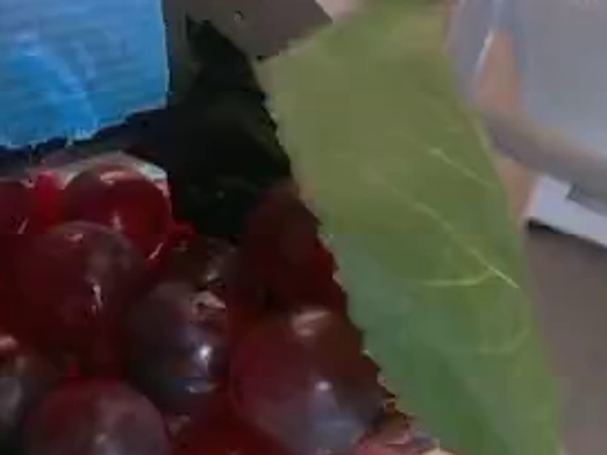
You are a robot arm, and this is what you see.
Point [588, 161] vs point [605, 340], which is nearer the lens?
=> point [588, 161]
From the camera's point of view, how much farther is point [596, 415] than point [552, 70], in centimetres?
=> 39.8
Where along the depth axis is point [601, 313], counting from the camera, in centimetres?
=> 167.0
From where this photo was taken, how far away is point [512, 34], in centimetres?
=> 105.0
